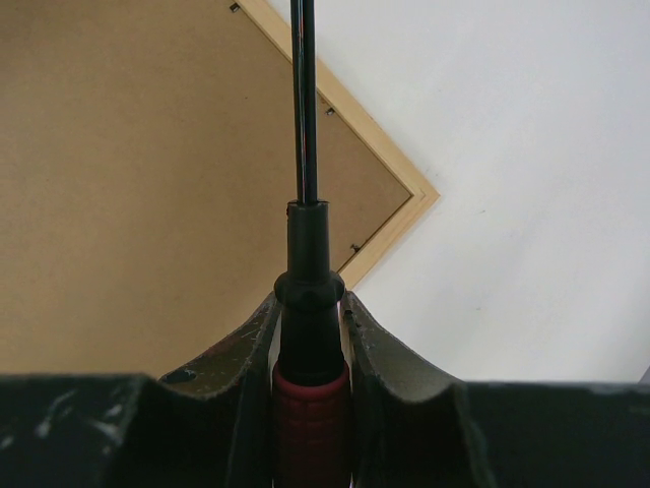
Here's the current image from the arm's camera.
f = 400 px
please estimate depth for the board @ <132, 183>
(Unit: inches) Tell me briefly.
The board @ <132, 183> is at a depth of 10.7 inches.
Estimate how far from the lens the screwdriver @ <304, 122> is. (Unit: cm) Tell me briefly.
The depth of the screwdriver @ <304, 122> is 9.9 centimeters.
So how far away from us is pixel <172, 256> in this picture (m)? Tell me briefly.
Pixel <172, 256> appears at a camera distance of 0.281 meters.
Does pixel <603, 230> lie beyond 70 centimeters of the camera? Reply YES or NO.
NO.
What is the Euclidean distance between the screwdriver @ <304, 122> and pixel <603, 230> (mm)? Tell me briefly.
The 3D distance between the screwdriver @ <304, 122> and pixel <603, 230> comes to 359 millimeters.
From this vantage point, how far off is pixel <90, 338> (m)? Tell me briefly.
Looking through the camera, pixel <90, 338> is about 0.274 meters away.
